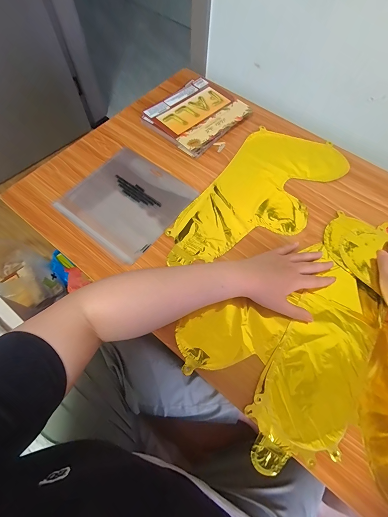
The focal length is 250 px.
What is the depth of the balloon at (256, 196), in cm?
47.6
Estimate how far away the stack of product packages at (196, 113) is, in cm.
56.2
